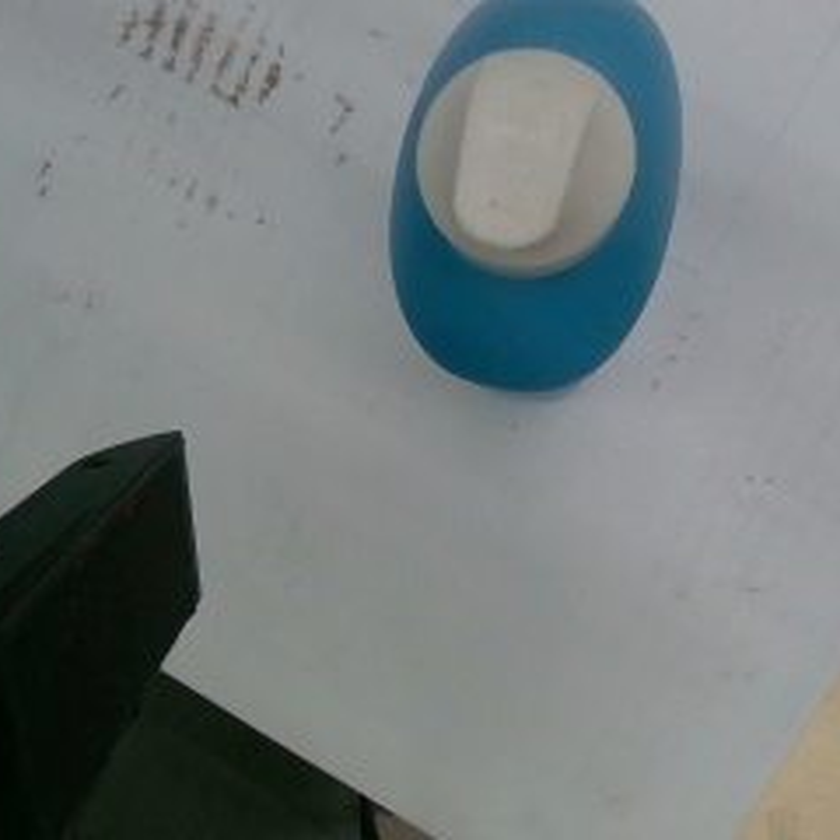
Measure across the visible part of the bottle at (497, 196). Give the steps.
Physical size ≈ 5.2 cm
Endpoints: (393, 196), (677, 196)
Apparent size = 677 − 393 = 284 px
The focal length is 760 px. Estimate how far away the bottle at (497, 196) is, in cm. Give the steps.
Depth = focal length × physical size ÷ apparent size = 760 × 5.2 ÷ 284 = 13.9 cm
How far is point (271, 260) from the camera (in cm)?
31.2
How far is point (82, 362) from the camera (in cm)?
32.3
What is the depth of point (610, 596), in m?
0.301
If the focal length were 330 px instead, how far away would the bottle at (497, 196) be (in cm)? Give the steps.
Depth = focal length × physical size ÷ apparent size = 330 × 5.2 ÷ 284 = 6.0 cm
